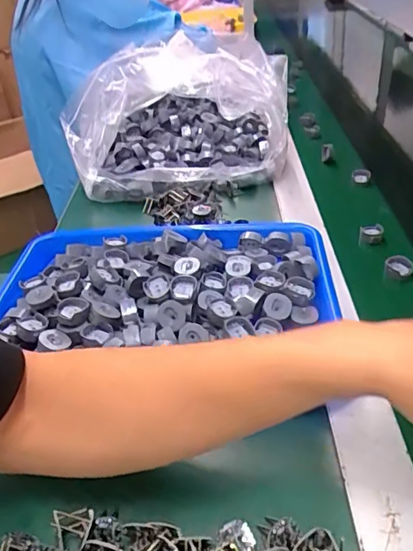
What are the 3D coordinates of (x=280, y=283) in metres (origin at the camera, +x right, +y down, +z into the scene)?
(0.072, 0.008, 0.478)

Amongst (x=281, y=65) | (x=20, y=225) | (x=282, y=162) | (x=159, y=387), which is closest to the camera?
(x=159, y=387)

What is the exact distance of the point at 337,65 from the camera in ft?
6.851

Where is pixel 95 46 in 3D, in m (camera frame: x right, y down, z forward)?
(-0.229, -0.472, 1.020)

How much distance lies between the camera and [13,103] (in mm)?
2222

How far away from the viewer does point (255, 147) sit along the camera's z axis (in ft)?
2.313

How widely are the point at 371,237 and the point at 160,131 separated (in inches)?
14.96

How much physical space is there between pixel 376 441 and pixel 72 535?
0.220 meters

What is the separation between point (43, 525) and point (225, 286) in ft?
0.830

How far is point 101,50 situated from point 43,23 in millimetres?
152

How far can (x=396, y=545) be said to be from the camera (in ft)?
0.984

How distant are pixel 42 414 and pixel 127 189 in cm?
41.4

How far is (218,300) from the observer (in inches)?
17.88

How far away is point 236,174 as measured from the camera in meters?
0.661

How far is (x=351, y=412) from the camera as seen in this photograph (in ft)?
1.246

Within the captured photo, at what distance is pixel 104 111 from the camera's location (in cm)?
73.9

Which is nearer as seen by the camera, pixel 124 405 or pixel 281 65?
pixel 124 405

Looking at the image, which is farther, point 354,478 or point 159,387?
point 354,478

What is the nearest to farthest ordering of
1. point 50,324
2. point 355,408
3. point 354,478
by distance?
1. point 354,478
2. point 355,408
3. point 50,324

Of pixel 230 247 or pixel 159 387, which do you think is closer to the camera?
pixel 159 387

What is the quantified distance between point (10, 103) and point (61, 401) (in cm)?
222.9

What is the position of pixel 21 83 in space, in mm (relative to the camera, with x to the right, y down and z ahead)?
(-442, -459, 1187)

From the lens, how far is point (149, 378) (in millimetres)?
309
